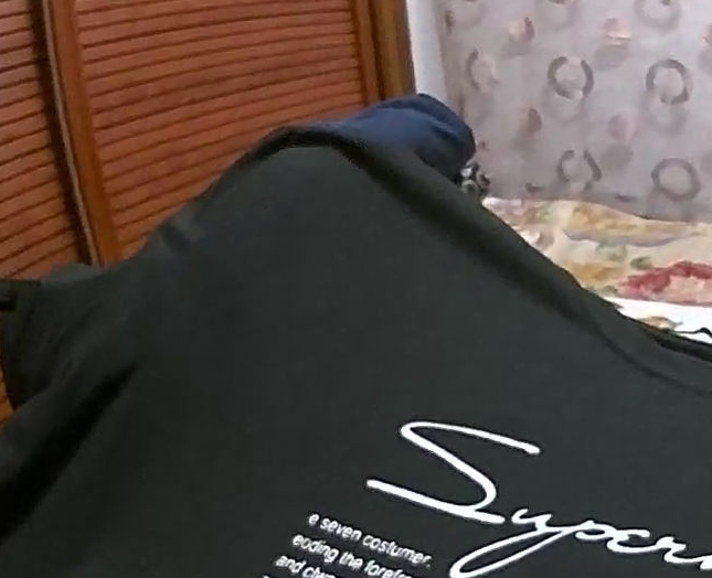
Kindly provide the distance between the surface at (463, 539) and the surface at (230, 142). (in inches) 39.3
Between the surface at (230, 142) and the surface at (618, 116), which is nearer the lens? surface at (230, 142)
Tell me the distance from the viewpoint to the surface at (363, 86). (in inches) 55.0
Does the surface at (607, 244) or the surface at (268, 281) sit farther from the camera? surface at (607, 244)
Using depth, how far is the surface at (618, 116) from the surface at (363, 86), in inches? 40.3
